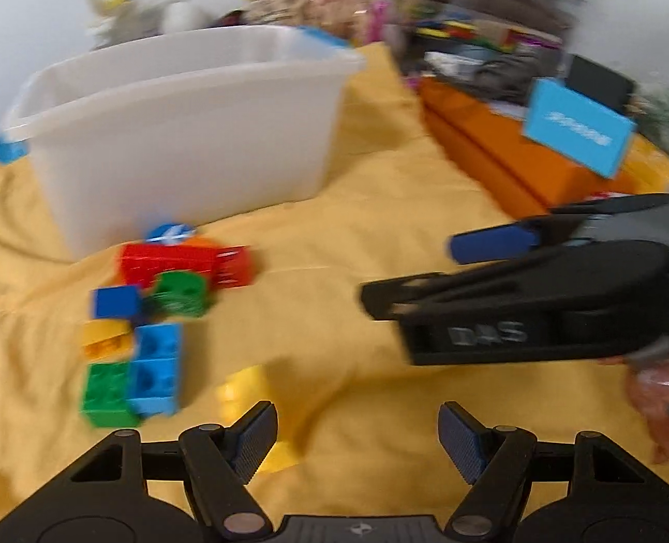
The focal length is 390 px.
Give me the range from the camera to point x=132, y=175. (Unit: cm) Somewhere near 23.3 centimetres.
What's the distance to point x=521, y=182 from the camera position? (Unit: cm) Around 34.0 centimetres.
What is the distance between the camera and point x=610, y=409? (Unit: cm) The depth is 19.2 centimetres.
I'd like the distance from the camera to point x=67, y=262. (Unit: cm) Roughly 25.1 centimetres.
